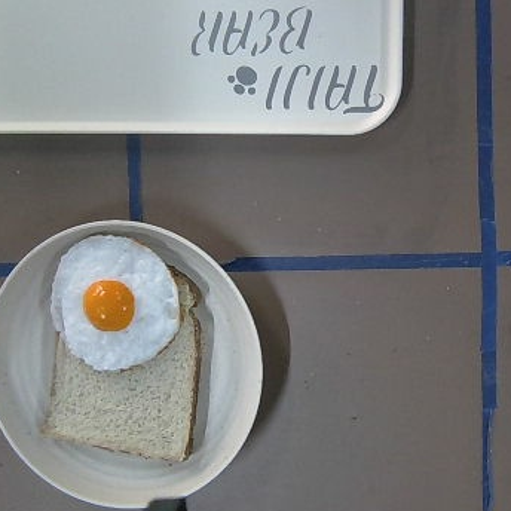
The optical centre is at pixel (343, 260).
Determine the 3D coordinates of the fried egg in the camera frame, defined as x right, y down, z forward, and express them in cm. (-15.2, 2.5, 45.8)
